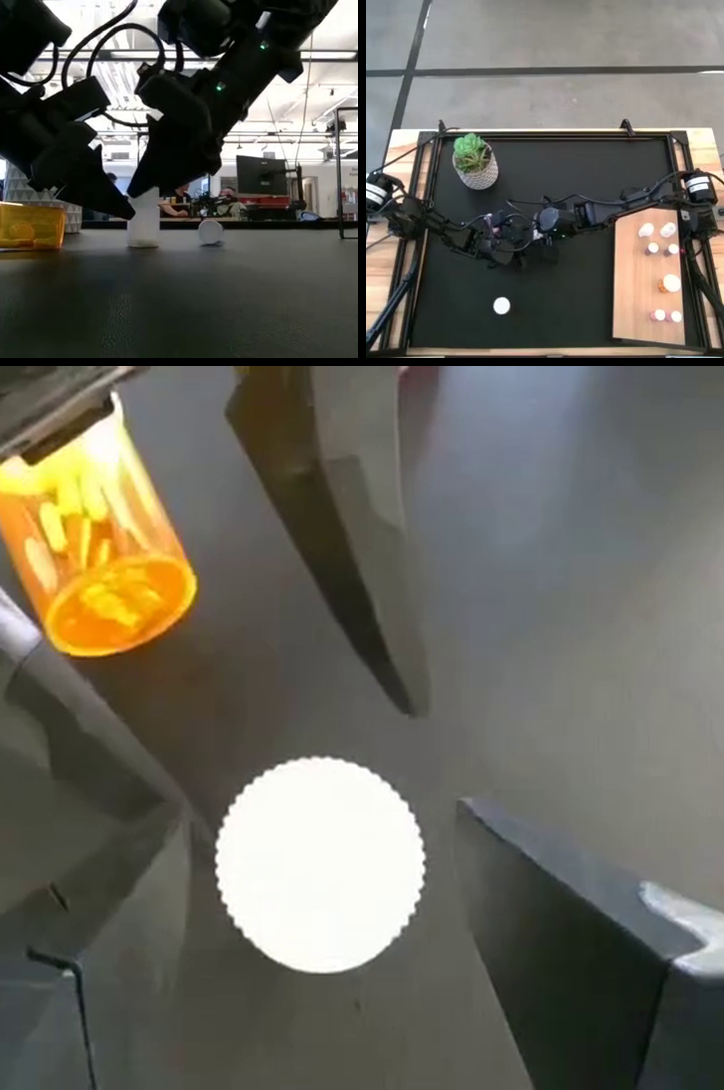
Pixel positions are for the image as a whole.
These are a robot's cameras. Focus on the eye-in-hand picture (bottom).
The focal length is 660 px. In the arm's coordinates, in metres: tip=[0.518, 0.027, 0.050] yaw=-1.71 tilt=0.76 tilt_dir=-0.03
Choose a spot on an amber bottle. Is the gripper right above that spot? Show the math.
Amber bottle: pixel (89, 537)
Where the gripper would land: (344, 888)
Error right in the picture ~ -0.057 m
Error up in the picture ~ 0.077 m
Picture right, in the arm's axes = (cos(yaw), sin(yaw)) = (cos(-1.71), sin(-1.71)) = (-0.139, -0.990)
Picture up, in the arm's axes = (-sin(yaw), cos(yaw)) = (0.990, -0.139)
Move = error right * picture right + error up * picture up = -0.057 * (-0.139, -0.990) + 0.077 * (0.990, -0.139) = (0.084, 0.046) m
New position = tip + move = (0.518, 0.027) + (0.084, 0.046) = (0.602, 0.073) m
Distance to move = sqrt(0.084**2 + 0.046**2) = 0.096 m
Lined up (within 0.02 m)? 0.096 >= 0.02, so no
